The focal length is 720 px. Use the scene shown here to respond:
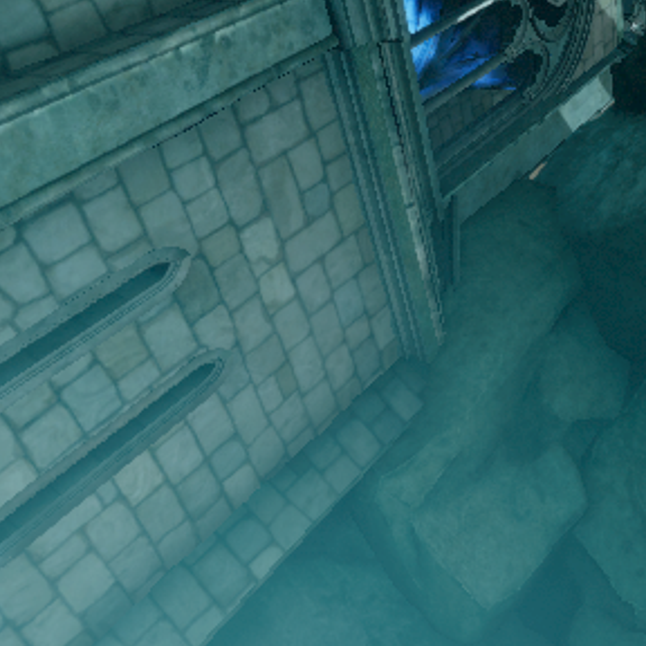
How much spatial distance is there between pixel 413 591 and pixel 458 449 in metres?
1.37

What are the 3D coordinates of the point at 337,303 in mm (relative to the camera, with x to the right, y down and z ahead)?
(159, -203, 6632)

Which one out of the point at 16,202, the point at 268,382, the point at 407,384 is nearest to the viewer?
the point at 16,202

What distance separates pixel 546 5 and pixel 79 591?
9956 millimetres

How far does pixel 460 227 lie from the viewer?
8616 mm

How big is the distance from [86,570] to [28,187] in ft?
9.84

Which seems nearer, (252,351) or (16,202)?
(16,202)

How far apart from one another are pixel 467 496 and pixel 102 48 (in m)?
5.08

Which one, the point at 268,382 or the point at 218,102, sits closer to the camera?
the point at 218,102

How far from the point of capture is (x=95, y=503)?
5477 millimetres

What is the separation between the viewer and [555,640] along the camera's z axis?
8240mm

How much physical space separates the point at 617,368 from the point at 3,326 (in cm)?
606

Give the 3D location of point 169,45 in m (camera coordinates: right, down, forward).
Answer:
(-0.88, -1.63, 4.15)

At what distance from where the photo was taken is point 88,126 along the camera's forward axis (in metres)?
4.02

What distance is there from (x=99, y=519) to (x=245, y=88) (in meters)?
3.24

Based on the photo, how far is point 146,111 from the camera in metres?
4.22

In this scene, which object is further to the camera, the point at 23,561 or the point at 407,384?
the point at 407,384

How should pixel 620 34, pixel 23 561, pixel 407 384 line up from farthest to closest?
pixel 620 34 > pixel 407 384 > pixel 23 561

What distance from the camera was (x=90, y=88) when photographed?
3965mm

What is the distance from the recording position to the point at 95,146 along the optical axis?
408cm

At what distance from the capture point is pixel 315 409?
682 cm

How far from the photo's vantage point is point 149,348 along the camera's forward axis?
212 inches

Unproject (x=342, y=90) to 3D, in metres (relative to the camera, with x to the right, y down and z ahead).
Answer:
(0.17, -1.96, 5.84)
